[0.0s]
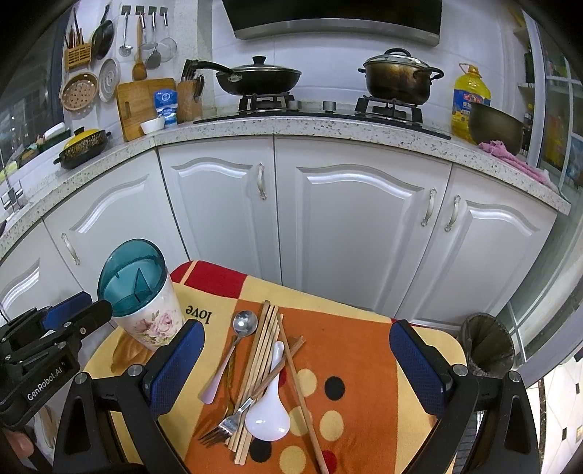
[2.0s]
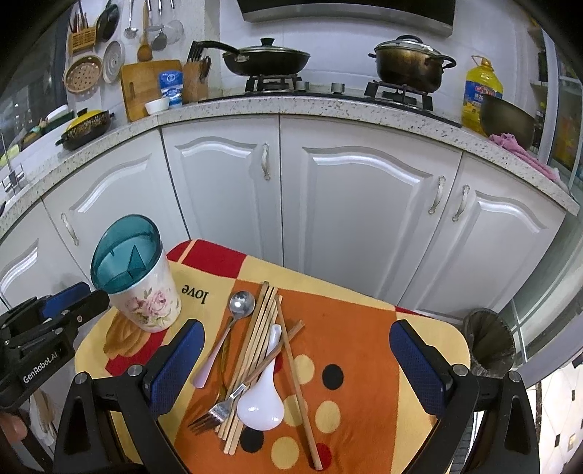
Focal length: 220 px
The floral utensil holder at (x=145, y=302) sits 24 centimetres from the camera.
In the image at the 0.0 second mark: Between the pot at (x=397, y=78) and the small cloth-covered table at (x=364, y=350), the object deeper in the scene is the pot.
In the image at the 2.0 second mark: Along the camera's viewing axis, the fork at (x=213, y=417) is 20 centimetres out.
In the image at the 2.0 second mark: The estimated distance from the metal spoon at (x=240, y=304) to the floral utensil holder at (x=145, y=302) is 14 centimetres.
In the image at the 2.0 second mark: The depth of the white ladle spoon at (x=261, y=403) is 22 centimetres.
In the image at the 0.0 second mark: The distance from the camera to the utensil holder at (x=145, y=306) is 23 centimetres.
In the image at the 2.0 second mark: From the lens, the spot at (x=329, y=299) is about 34 centimetres away.
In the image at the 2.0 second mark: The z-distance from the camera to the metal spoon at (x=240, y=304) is 31 centimetres.
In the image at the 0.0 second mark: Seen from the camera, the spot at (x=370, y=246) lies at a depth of 62 centimetres.
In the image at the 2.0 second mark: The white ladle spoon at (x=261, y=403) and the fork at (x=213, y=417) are 6 centimetres apart.
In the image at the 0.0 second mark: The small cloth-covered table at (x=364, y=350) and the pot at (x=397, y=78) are 72 centimetres apart.
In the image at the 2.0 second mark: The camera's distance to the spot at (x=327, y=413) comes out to 22 centimetres.
